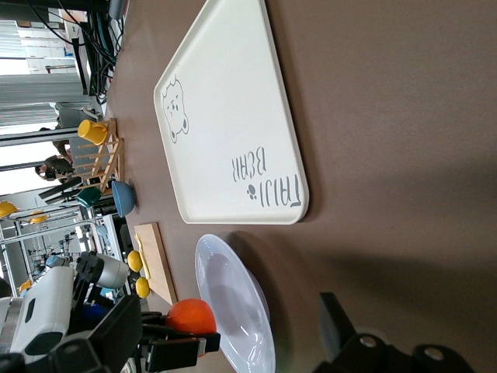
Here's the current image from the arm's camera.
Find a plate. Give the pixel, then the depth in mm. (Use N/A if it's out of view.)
(241, 311), 445 mm
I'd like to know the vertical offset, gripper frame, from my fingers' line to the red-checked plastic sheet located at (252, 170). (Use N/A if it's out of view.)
N/A
